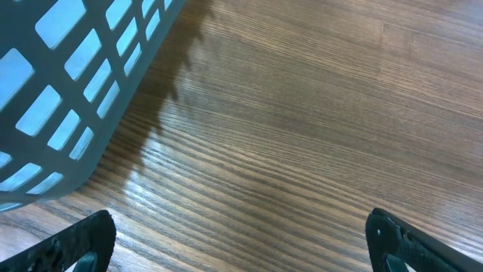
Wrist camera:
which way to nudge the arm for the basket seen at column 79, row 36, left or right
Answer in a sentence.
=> To center on the basket seen at column 79, row 36, the arm must translate left.
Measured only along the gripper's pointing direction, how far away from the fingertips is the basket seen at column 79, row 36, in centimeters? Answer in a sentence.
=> The basket seen at column 79, row 36 lies ahead of the gripper tips, along the gripper axis, by 5.1 centimeters.
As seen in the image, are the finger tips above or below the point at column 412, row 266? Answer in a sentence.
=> In the image, the finger tips are above the point at column 412, row 266.
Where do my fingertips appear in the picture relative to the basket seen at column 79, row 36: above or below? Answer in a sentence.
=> The fingertips appear below the basket seen at column 79, row 36 in the picture.
